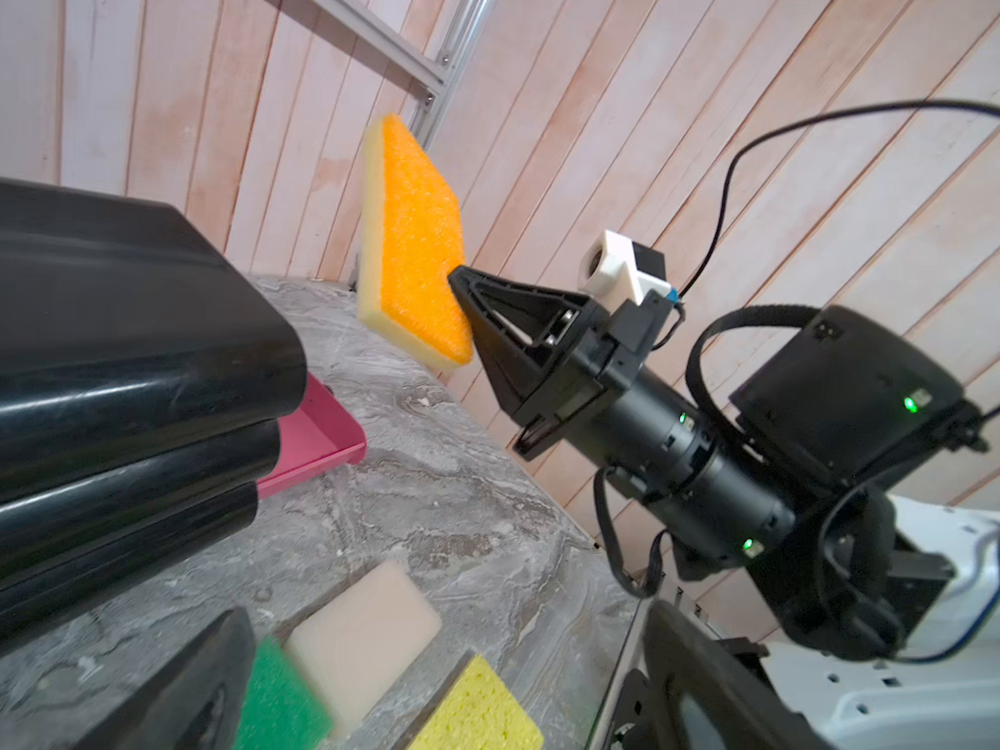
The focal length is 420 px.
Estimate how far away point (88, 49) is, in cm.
43.2
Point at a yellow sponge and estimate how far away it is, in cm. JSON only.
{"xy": [409, 308], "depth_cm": 19.0}
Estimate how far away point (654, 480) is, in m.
0.20
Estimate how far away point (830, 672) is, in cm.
28.3
